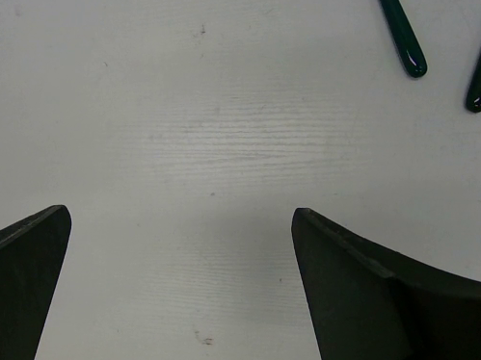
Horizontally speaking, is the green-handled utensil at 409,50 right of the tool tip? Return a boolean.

true

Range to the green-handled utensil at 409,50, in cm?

29.0 centimetres

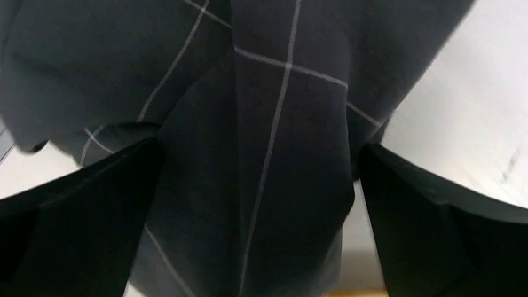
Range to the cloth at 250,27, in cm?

12.1 centimetres

